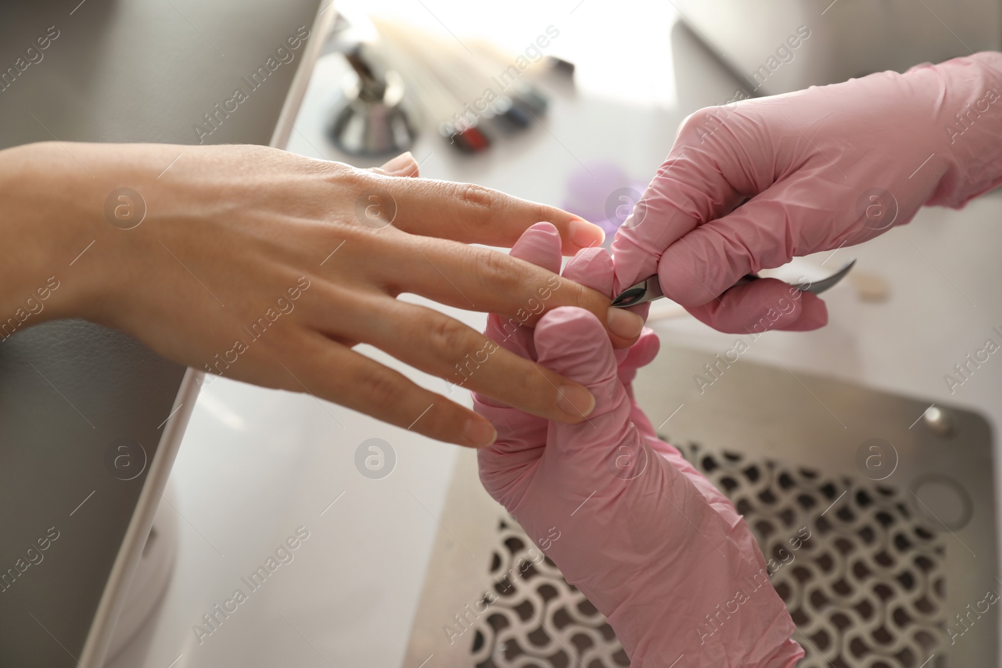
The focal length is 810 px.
**Tell me: the metal manicure tool at (654,287) or the surface at (909,560), which is nearer the camera?**
It looks like the metal manicure tool at (654,287) is nearer.

**For this image, determine the depth of the surface at (850,122). Use meters.**
Looks like 0.254 m.

**depth of the surface at (66,206)
Use meters.**
I'd estimate 0.233 m.

**Estimate the distance between the camera and the surface at (421,352). Use meters.**
That's 0.230 m.

**How far is the surface at (66,206) away from the metal manicure tool at (654,287)? Use meters.**
The distance is about 0.173 m.

